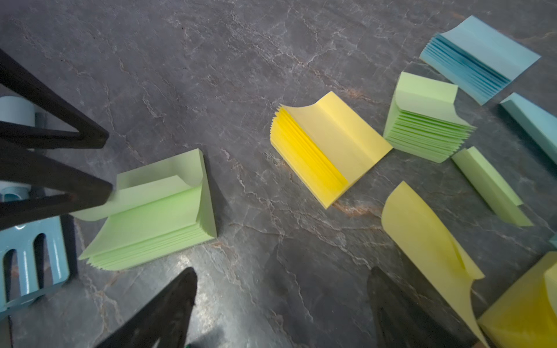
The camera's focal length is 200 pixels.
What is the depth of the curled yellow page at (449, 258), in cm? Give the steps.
Physical size ~ 3.3 cm
Opposite edges: (427, 278), (462, 248)
Size in the image = sqrt((462 - 427)**2 + (278 - 248)**2) = 46 px
Depth = focal length * physical size / size in the image = 200 * 3.3 / 46 = 14.3 cm
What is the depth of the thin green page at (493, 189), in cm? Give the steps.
Physical size ~ 2.2 cm
Opposite edges: (483, 198), (504, 180)
Size in the image = sqrt((504 - 483)**2 + (198 - 180)**2) = 28 px
Depth = focal length * physical size / size in the image = 200 * 2.2 / 28 = 15.7 cm
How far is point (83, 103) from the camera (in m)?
0.219
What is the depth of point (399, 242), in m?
0.149
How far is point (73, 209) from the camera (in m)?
0.114
